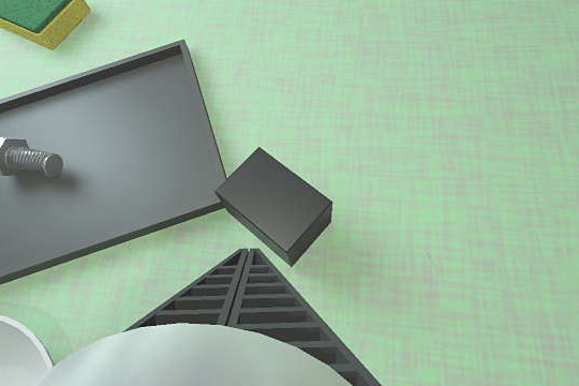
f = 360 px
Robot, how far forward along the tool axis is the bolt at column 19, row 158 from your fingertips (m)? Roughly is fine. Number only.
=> 0.15
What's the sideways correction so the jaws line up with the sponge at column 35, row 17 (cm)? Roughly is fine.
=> 23 left
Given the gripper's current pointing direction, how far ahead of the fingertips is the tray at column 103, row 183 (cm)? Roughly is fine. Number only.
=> 15
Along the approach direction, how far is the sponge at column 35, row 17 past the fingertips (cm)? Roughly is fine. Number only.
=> 25
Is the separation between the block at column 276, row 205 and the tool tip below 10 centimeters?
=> yep
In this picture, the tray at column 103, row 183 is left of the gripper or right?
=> left
